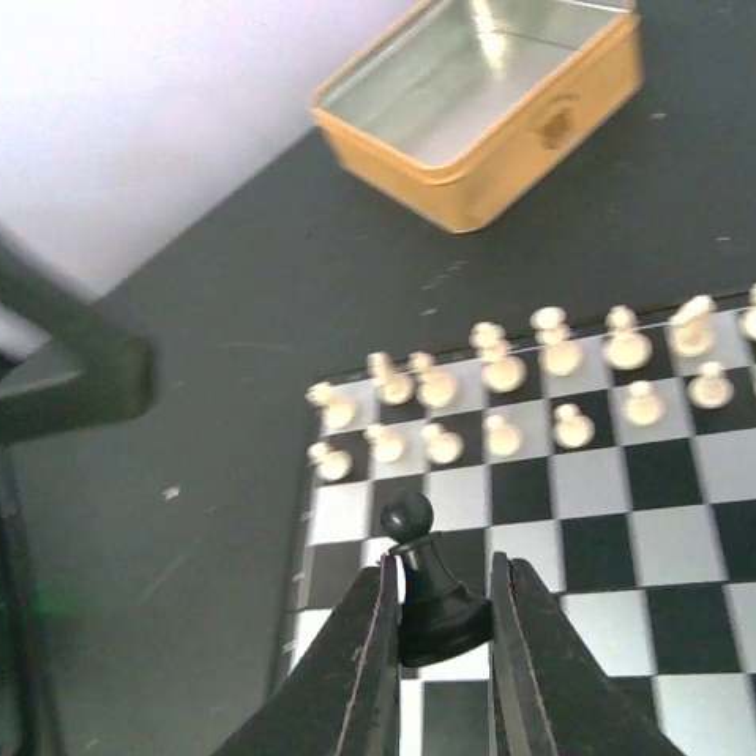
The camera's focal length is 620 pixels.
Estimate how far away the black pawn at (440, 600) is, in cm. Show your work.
True size ≈ 2.3 cm
Endpoints: (426, 498), (448, 658)
Size in pixels = √((448 - 426)² + (658 - 498)²) = 162 px
Distance = focal length × true size / size in pixels = 620 × 2.3 / 162 = 8.8 cm
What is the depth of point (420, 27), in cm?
50.7
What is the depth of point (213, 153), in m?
0.605
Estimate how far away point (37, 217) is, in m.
0.552
